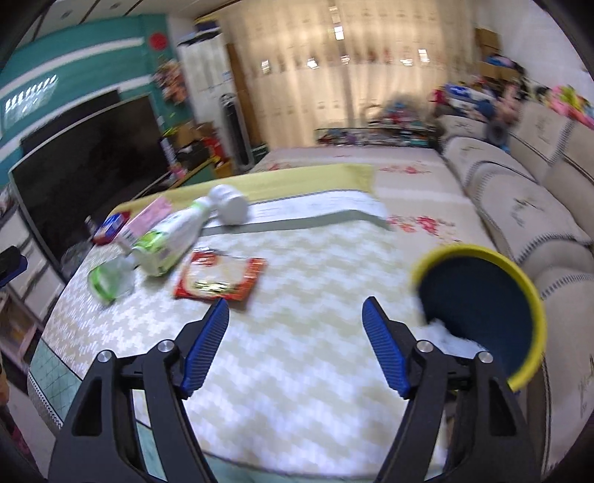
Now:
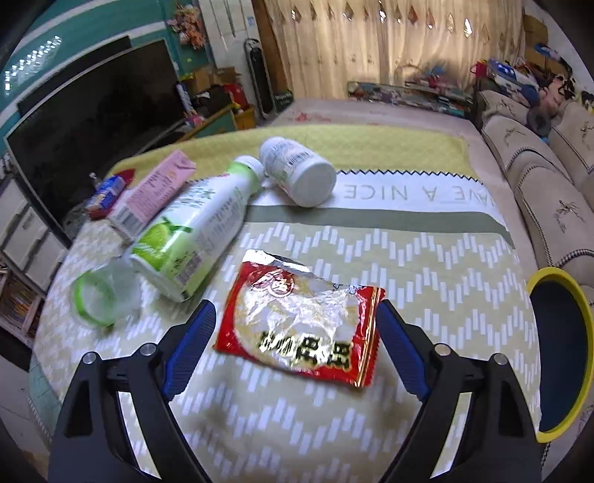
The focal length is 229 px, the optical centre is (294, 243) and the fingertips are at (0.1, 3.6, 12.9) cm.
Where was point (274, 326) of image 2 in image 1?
[203, 279]
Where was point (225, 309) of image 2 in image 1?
[181, 275]
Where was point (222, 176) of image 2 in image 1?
[186, 209]
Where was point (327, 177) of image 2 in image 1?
[242, 205]
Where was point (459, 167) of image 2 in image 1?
[342, 184]
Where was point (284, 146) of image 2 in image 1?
[221, 189]
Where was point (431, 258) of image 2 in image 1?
[305, 241]
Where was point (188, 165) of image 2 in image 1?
[168, 205]
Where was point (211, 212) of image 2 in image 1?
[177, 226]
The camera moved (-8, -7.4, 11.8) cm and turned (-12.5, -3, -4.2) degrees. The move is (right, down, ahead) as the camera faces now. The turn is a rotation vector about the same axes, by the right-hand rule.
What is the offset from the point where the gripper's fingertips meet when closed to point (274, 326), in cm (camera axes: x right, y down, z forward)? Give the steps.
Match in image 1: (203, 279)
Lens distortion: small
With the camera's turn undone = (203, 279) rotated by (12.5, 3, 4.2) degrees = (217, 222)
Shift in y = 222 - 326 = -104 px
Pixels from centre = 222 - 243 = -21 px
Depth = (focal length × move down - pixels from centre × move ahead) / shift = (229 × (-7.4) - (-21) × 11.8) / (-104) = (-1694.6 - (-247.8)) / (-104) = -1446.8 / (-104) = 13.9 cm
Right of the camera ≈ -1.3 cm
Down from the camera ≈ 5.3 cm
Offset = (right, down, depth) - fingertips = (-1.3, 5.3, 13.9) - (0.1, 3.6, 12.9) = (-1.4, 1.7, 1.0) cm
Between the fingers? no
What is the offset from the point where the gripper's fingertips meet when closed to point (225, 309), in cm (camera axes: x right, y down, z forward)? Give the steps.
Match in image 1: (181, 275)
Lens distortion: small
With the camera's turn undone = (181, 275) rotated by (12.5, 3, 4.2) degrees = (196, 217)
Shift in y = 217 - 309 = -92 px
Pixels from centre = 217 - 243 = -26 px
Depth = (focal length × move down - pixels from centre × move ahead) / shift = (229 × (-7.4) - (-26) × 11.8) / (-92) = (-1694.6 - (-306.8)) / (-92) = -1387.8 / (-92) = 15.1 cm
Right of the camera ≈ -4.8 cm
Down from the camera ≈ 4.6 cm
Offset = (right, down, depth) - fingertips = (-4.8, 4.6, 15.1) - (0.1, 3.6, 12.9) = (-4.9, 1.0, 2.2) cm
Between the fingers? no
